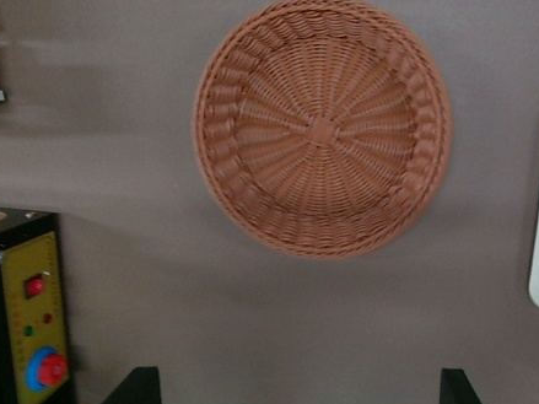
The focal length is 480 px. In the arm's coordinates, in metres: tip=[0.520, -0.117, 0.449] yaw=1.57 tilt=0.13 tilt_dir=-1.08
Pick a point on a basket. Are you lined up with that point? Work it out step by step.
Basket: at (324, 114)
Spot straight below the gripper: (368, 185)
Offset right in the image ≈ -0.051 m
Offset up in the image ≈ 0.085 m
Image right, in the arm's axes = (cos(yaw), sin(yaw)) = (cos(1.57), sin(1.57)) = (0.001, 1.000)
Image up, in the arm's axes = (-sin(yaw), cos(yaw)) = (-1.000, 0.001)
Move = offset right × image right + offset up × image up = -0.051 × (0.001, 1.000) + 0.085 × (-1.000, 0.001) = (-0.085, -0.051) m
New position = tip + move = (0.520, -0.117) + (-0.085, -0.051) = (0.435, -0.168) m
Length of the move = √((-0.085)² + (-0.051)²) = 0.099 m
Lined up (within 0.02 m)? 0.099 ≥ 0.02, so no
